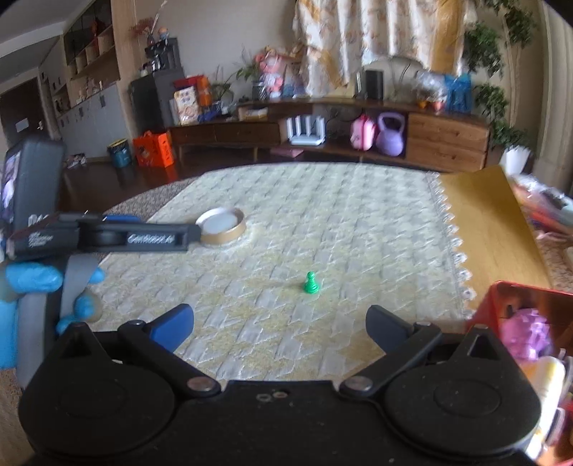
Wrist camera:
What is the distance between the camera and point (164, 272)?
Approx. 34.4 centimeters

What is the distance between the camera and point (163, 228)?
Approx. 18.2 centimeters

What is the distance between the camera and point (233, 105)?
Approx. 192.3 centimeters

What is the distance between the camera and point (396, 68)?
Approx. 138.6 centimeters

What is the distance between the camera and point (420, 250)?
Approx. 33.0 centimeters

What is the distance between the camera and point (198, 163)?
Approx. 210.8 centimeters

